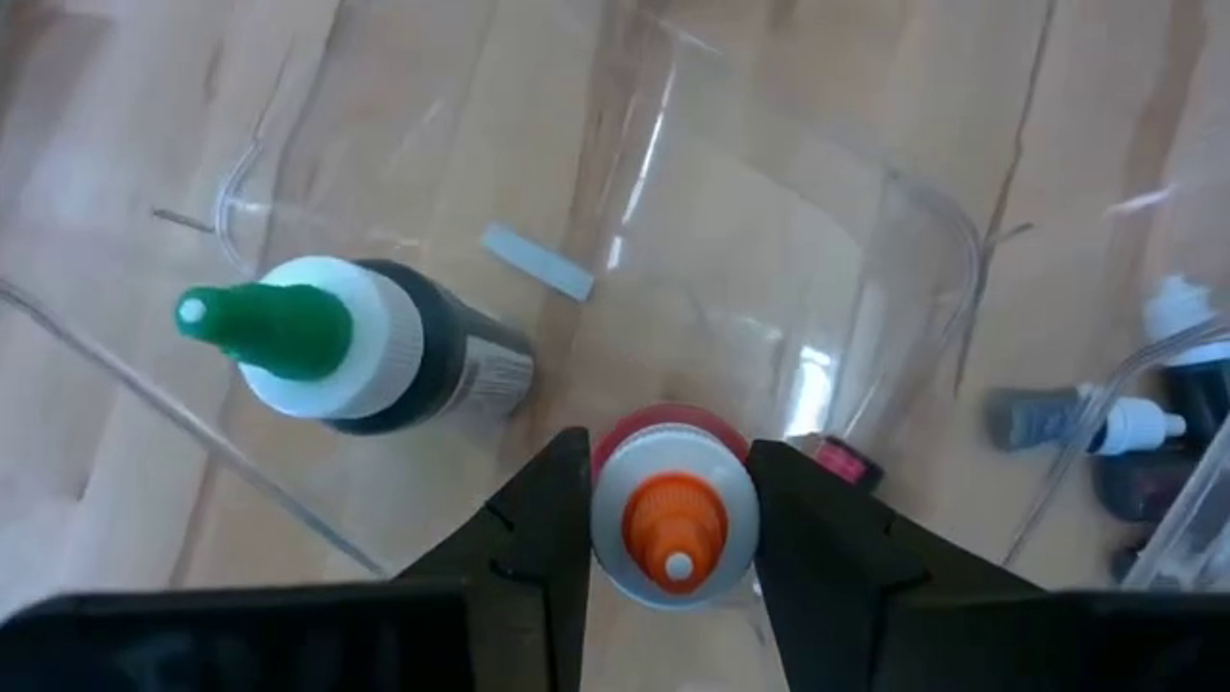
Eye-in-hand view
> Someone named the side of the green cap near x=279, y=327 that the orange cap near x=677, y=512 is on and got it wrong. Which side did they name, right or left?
left
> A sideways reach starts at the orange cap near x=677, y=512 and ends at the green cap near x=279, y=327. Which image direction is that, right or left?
left
